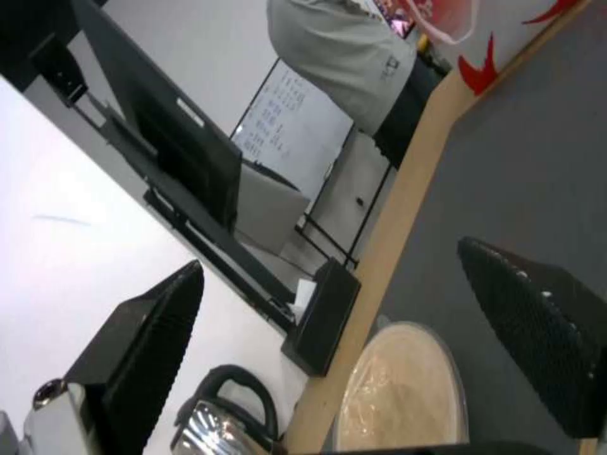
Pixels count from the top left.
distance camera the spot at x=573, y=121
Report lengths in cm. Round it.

38

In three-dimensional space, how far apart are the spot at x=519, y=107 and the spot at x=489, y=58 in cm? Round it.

14

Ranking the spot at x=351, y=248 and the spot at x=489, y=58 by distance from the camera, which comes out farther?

spot at x=351, y=248

